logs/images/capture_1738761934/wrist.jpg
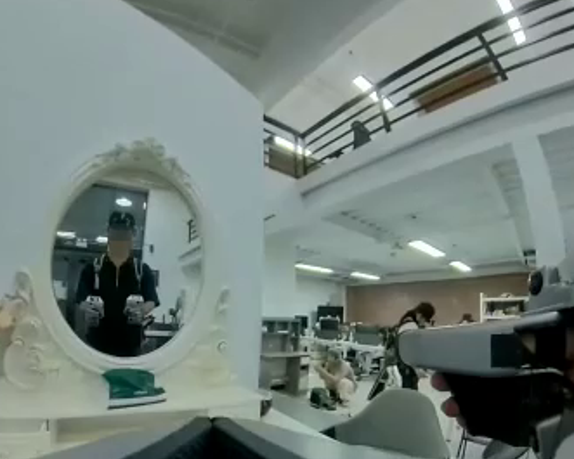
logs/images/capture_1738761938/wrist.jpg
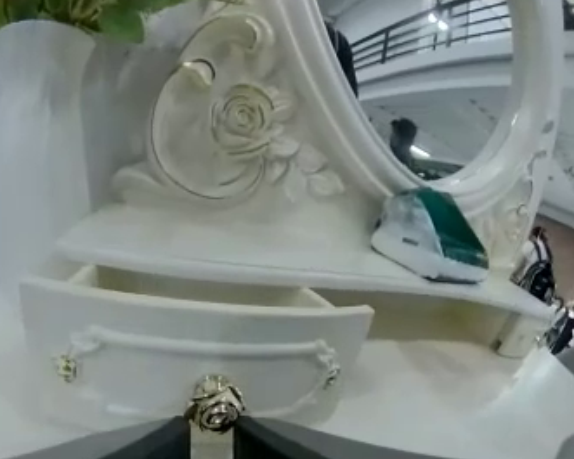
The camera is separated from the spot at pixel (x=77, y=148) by 0.17 metres.
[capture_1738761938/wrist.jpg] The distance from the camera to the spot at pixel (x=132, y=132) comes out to 0.24 metres.
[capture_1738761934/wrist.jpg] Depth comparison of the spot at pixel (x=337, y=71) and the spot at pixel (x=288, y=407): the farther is the spot at pixel (x=337, y=71).
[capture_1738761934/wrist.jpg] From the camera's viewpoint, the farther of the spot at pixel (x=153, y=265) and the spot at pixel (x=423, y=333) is the spot at pixel (x=153, y=265).
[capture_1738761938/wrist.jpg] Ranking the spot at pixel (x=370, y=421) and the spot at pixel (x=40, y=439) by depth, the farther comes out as the spot at pixel (x=370, y=421).
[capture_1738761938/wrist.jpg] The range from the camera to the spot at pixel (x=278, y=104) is 0.27 metres.
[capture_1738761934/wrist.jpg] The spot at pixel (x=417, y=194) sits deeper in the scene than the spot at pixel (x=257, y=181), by 2.31 metres.
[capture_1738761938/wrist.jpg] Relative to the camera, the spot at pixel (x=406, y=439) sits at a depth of 0.17 metres.
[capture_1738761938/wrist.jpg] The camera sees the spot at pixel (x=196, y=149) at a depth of 0.25 metres.
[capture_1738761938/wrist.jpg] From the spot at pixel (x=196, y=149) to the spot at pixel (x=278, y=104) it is 0.09 metres.
